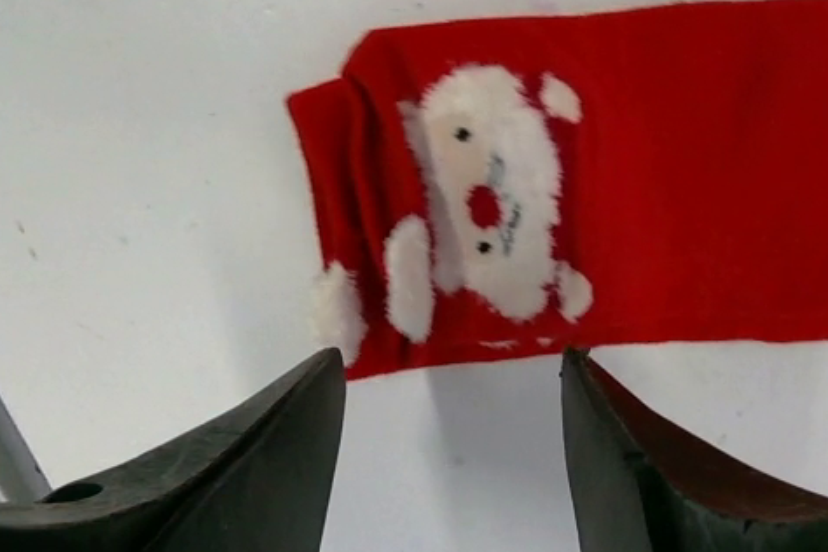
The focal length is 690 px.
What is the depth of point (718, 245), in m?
0.172
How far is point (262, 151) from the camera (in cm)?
17.6
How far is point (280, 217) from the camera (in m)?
0.183
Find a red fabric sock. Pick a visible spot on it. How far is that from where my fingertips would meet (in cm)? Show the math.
Where the fingertips would meet: pixel (448, 366), depth ≈ 14.9 cm
Red fabric sock: pixel (776, 170), depth ≈ 16.6 cm
Forward = object depth − fingertip depth = 16.6 − 14.9 = 1.7 cm
Right of the fingertips ≈ 7.9 cm
Down from the fingertips ≈ -4.5 cm
Straight-line distance = √(forward² + right² + down²) = √(1.7² + 7.9² + (-4.5)²) = 9.2 cm
